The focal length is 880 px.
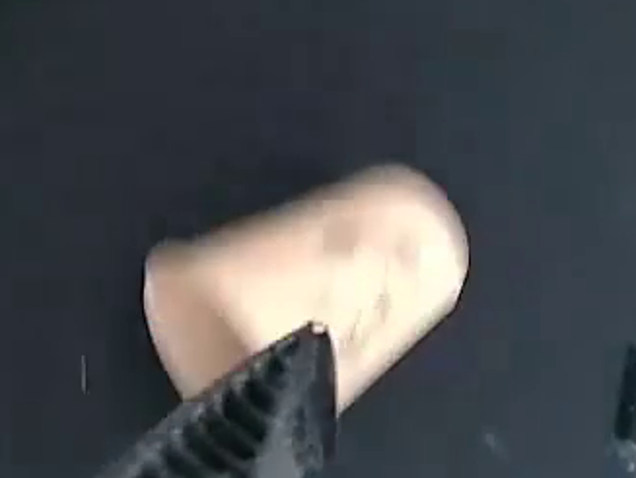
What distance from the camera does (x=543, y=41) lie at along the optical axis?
353 millimetres

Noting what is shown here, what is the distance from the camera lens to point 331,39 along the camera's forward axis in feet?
0.970

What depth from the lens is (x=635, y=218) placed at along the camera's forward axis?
16.70 inches

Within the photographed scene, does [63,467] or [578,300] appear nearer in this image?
[63,467]

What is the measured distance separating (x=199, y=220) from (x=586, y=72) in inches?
7.39

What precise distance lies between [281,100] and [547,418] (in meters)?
0.234

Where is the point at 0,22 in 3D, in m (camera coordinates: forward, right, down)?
(0.239, -0.082, -0.056)

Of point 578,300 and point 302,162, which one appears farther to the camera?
point 578,300

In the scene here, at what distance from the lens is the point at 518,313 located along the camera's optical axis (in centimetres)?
39.6

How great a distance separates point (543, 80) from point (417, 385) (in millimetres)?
139

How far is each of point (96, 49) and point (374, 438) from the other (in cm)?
19.6

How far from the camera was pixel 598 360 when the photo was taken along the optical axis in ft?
1.457

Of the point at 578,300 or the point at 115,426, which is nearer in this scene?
the point at 115,426

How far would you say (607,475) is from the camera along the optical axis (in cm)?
48.4

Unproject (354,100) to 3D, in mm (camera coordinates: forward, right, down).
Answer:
(308, 13, -49)

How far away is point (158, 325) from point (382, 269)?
0.245ft

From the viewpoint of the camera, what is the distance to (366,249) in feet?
0.864

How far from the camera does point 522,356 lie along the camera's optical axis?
40.7 centimetres

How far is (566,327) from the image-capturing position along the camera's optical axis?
420 mm

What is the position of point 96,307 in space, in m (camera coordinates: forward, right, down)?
(0.279, -0.067, 0.021)

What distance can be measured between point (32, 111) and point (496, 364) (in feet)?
0.774
